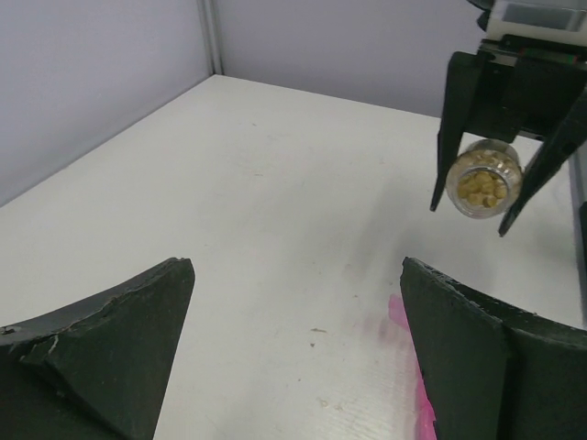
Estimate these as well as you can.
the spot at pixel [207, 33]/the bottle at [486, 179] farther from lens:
spot at pixel [207, 33]
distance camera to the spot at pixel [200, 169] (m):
0.546
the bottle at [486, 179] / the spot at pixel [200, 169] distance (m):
0.413
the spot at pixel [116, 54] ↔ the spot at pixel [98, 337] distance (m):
0.667
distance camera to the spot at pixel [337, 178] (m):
0.521
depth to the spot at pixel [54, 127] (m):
0.554
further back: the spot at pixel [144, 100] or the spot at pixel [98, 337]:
spot at pixel [144, 100]
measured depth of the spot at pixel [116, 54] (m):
0.609
